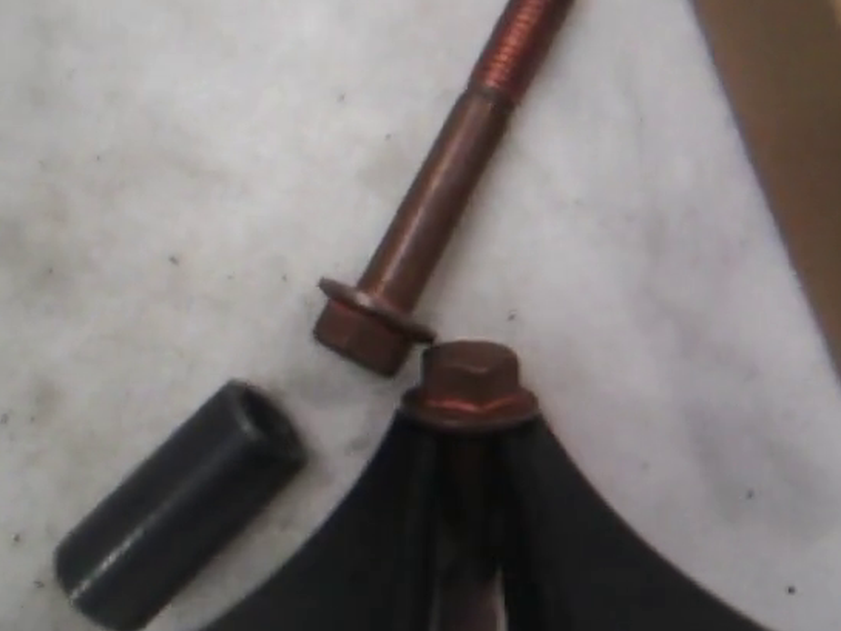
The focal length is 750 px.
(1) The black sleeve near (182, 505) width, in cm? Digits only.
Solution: 1.8
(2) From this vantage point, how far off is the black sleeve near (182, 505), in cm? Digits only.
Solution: 11.0
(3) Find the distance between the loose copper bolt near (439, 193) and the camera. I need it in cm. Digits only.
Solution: 11.8
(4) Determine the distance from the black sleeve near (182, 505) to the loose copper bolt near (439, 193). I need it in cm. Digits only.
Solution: 5.9
